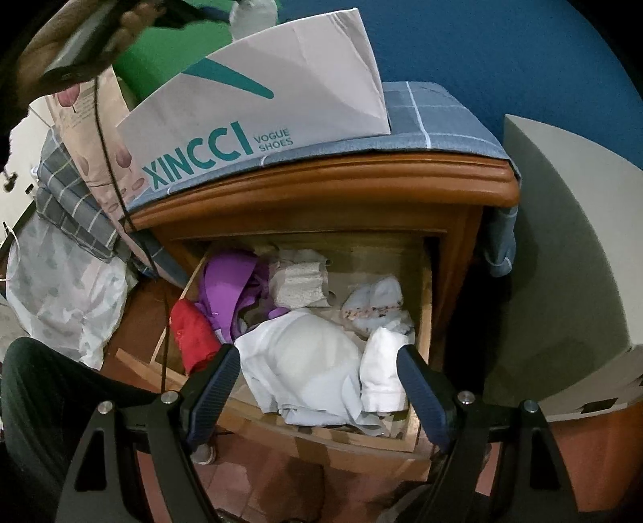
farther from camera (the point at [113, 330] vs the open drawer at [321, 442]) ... point at [113, 330]
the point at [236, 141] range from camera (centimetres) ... 19
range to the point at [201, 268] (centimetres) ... 39
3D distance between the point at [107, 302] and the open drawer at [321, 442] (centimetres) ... 118
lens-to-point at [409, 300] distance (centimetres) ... 32
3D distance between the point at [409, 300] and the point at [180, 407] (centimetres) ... 31
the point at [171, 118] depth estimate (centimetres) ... 17
